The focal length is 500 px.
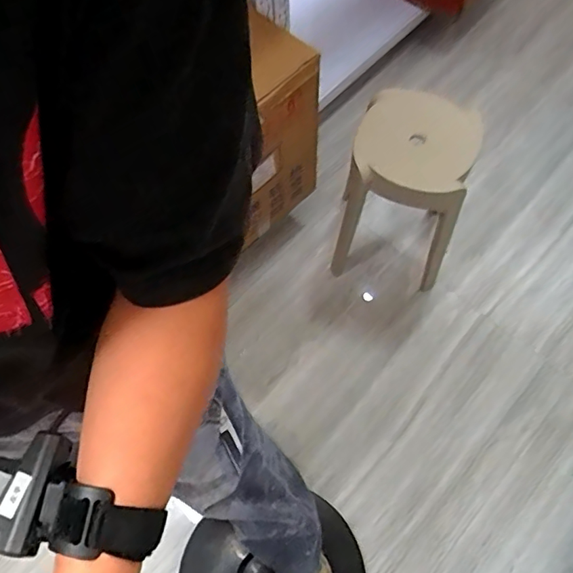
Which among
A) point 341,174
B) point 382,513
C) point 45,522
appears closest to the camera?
point 45,522

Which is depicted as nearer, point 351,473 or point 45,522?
point 45,522

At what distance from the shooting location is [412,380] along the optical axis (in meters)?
1.23

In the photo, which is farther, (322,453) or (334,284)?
(334,284)

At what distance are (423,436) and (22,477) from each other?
1.05 meters

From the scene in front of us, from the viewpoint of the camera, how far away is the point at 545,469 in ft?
4.22

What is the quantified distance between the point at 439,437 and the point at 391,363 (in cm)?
20.6

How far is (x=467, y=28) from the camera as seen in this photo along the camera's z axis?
165.0 centimetres

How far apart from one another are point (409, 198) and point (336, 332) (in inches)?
16.89

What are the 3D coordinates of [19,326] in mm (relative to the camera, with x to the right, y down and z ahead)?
(-143, 22, 268)

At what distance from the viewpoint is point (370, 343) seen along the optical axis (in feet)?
4.25

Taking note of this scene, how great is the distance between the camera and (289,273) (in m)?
1.43

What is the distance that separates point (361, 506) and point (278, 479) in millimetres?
343

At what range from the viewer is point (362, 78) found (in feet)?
5.11

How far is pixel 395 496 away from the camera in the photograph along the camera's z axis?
3.854 feet

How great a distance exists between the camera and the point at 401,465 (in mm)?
1196

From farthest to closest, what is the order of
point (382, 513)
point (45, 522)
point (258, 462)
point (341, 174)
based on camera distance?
1. point (341, 174)
2. point (382, 513)
3. point (258, 462)
4. point (45, 522)

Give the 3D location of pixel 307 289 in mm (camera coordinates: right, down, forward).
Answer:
(58, 9, 1407)

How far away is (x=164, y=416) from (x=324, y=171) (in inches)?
48.42

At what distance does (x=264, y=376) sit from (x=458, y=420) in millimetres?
481

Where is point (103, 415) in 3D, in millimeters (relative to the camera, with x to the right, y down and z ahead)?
(-111, 78, 303)

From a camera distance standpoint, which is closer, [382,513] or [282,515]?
[282,515]

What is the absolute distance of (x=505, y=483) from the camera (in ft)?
4.12
